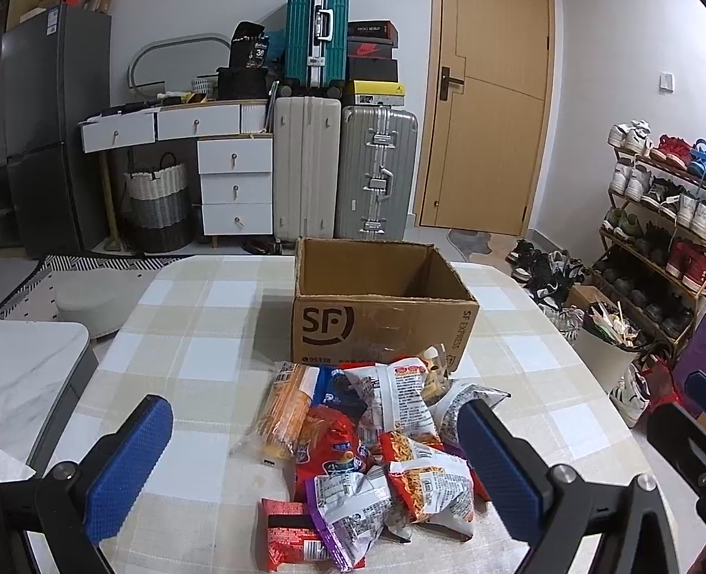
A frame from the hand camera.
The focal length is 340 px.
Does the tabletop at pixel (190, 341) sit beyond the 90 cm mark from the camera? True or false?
False.
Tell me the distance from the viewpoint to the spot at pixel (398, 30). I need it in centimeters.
191.8 cm.
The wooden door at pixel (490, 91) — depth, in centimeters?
It's 226.4 cm away.
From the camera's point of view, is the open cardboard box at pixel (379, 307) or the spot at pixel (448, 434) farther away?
The more distant is the open cardboard box at pixel (379, 307).
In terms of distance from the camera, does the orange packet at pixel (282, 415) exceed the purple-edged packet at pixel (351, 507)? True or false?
True.
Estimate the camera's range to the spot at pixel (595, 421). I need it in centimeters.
Its depth is about 37.1 cm.
